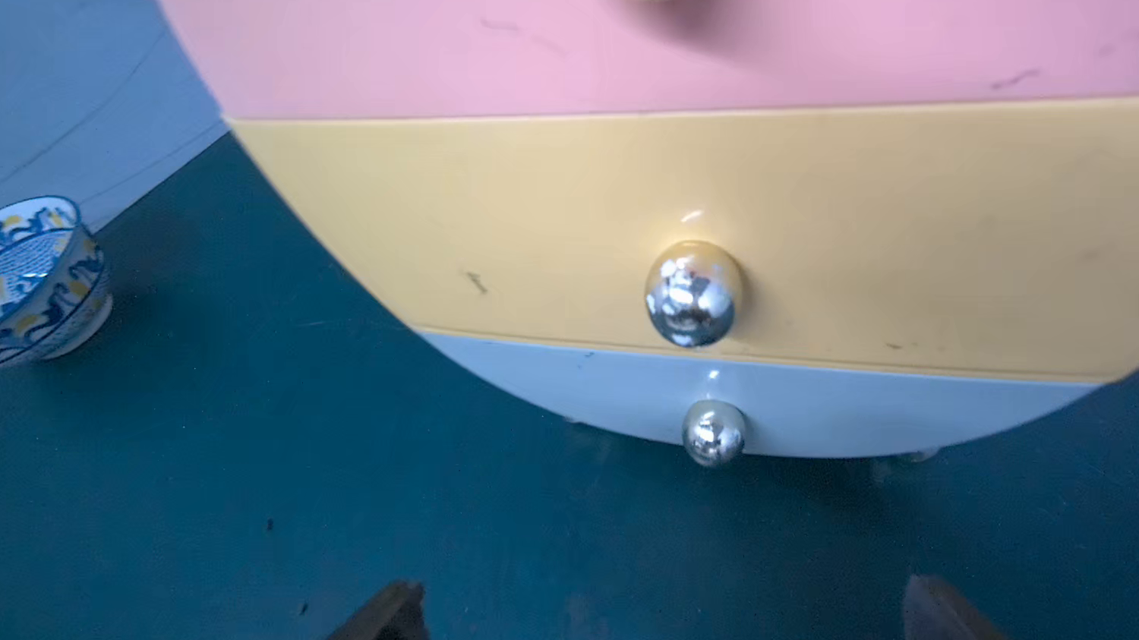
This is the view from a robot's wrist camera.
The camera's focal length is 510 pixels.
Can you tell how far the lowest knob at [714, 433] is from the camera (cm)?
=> 14.9
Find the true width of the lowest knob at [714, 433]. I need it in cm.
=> 1.8
